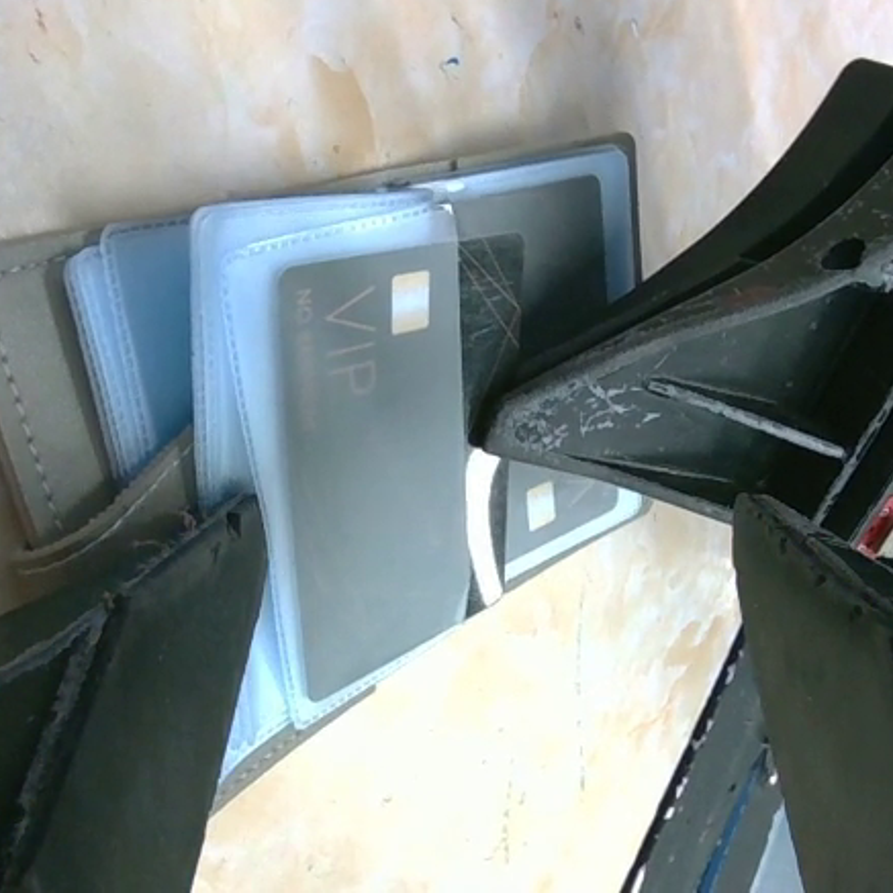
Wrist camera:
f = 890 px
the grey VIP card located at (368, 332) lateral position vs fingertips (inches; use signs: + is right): -0.9
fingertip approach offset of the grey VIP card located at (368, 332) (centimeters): 2.6
